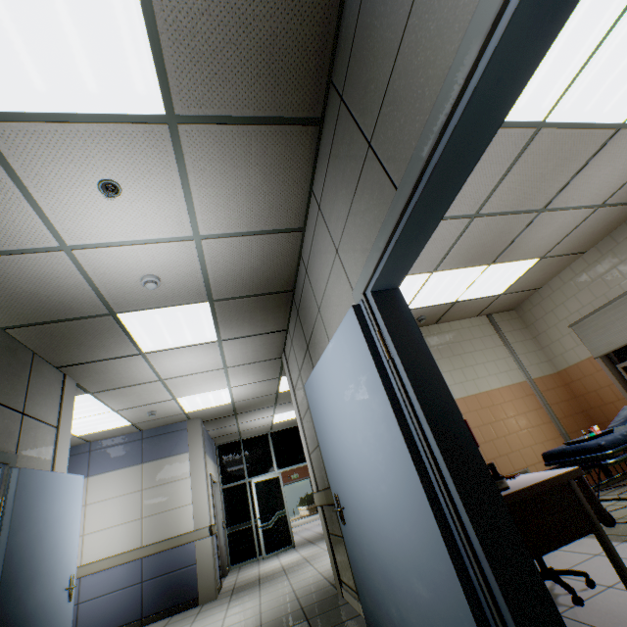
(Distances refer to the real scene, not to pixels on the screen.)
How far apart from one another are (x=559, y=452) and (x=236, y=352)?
4.28 m

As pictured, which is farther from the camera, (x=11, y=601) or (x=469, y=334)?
(x=469, y=334)

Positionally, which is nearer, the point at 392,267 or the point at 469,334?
the point at 392,267

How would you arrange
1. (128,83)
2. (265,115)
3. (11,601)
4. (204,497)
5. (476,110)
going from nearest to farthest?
(476,110)
(128,83)
(265,115)
(11,601)
(204,497)

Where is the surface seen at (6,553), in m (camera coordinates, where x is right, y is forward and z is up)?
(-2.56, 2.62, -2.00)

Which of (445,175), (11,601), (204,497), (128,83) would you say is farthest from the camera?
(204,497)

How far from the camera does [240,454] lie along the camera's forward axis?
1001 centimetres

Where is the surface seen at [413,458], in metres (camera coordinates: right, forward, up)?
(0.49, 1.53, -0.71)

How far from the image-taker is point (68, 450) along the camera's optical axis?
389cm

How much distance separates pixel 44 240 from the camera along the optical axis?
2404 mm

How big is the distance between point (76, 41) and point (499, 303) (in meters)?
6.72

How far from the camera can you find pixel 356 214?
1944 millimetres

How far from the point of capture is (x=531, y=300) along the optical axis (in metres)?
6.28

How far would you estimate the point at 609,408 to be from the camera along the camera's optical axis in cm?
523

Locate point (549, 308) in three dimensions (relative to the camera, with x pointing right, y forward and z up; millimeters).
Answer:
(4477, 5957, 102)

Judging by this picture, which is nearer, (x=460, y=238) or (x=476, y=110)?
(x=476, y=110)

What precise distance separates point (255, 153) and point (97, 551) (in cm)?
744

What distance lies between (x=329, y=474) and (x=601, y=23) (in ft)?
12.6

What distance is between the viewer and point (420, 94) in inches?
48.6

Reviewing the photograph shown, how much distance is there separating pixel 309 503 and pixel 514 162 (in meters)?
35.6

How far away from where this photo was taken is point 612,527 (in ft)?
10.9

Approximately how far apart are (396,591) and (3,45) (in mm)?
3480

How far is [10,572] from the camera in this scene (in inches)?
103
